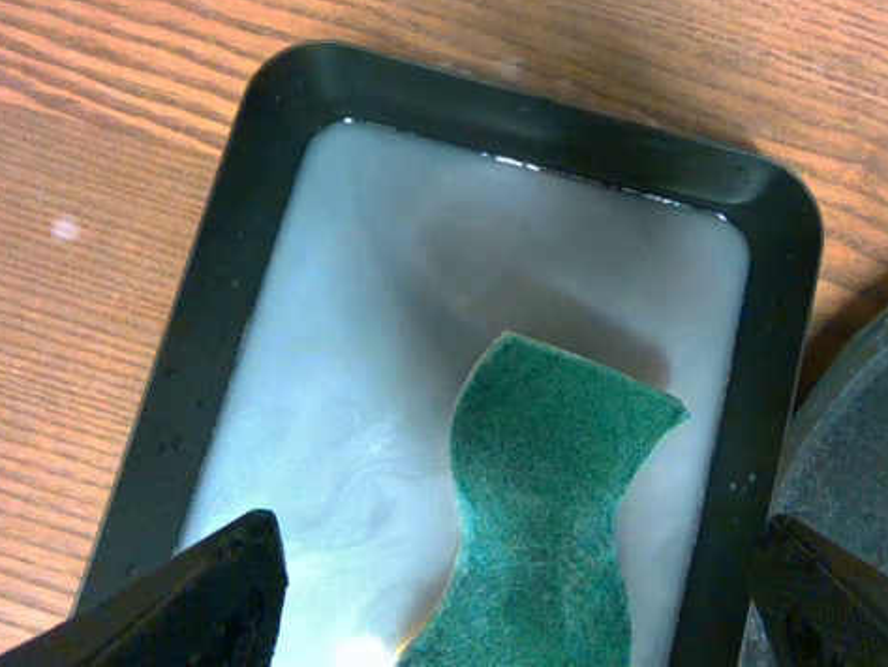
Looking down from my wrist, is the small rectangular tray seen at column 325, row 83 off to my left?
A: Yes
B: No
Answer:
A
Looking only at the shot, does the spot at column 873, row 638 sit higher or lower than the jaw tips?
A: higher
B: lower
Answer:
B
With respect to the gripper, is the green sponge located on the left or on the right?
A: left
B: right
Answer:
B
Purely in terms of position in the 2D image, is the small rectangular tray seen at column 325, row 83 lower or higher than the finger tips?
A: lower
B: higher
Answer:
B
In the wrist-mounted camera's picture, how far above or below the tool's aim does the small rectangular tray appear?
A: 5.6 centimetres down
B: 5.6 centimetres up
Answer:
B
